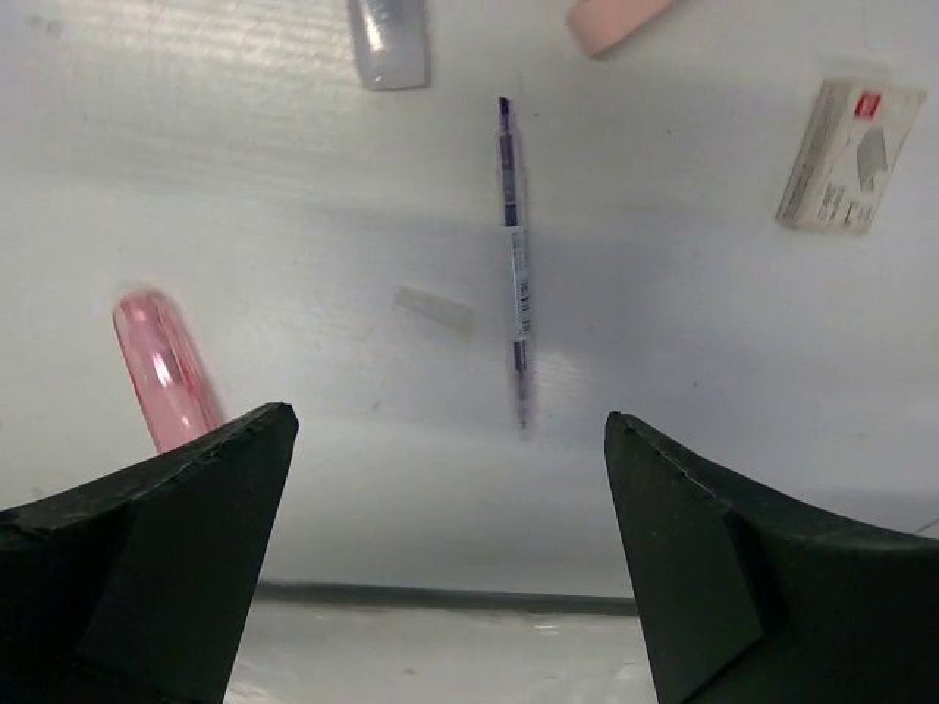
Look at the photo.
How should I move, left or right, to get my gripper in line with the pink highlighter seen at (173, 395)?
Pretty sure it's left.
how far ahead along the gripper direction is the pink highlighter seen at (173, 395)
Approximately 5.4 centimetres.
